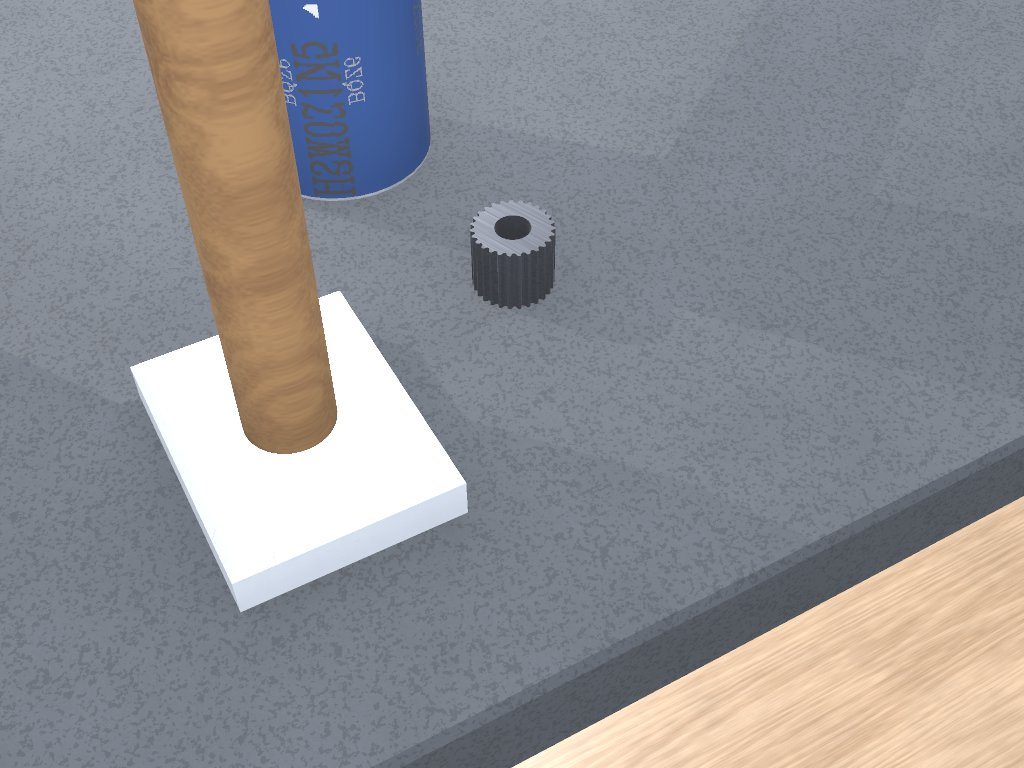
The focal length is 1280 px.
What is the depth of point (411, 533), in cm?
28.9
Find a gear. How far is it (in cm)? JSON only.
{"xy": [513, 254], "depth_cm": 32.9}
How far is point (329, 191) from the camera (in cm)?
36.5
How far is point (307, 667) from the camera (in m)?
0.270
